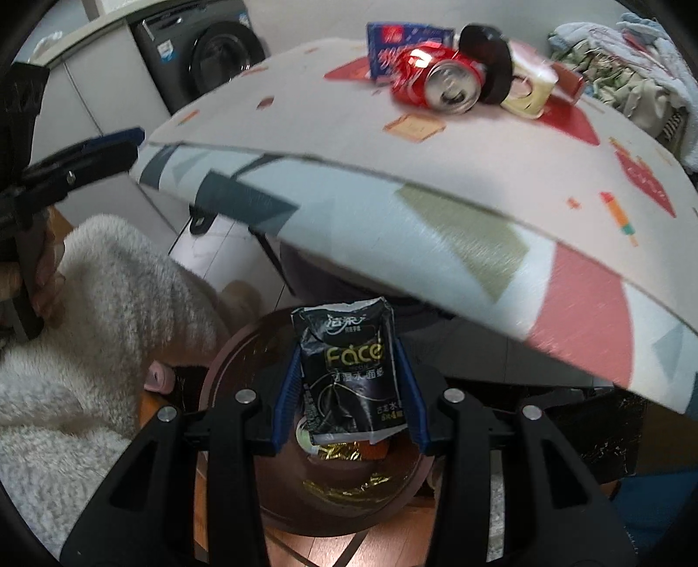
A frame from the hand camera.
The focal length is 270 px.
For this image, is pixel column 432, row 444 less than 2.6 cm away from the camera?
No
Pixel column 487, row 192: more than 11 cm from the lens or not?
Yes
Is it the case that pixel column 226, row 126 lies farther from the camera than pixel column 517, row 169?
Yes
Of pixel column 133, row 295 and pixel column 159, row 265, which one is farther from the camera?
Of pixel column 159, row 265 and pixel column 133, row 295, the camera is farther from pixel column 159, row 265.
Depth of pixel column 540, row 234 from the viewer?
Pixel column 540, row 234 is at a depth of 13 cm.
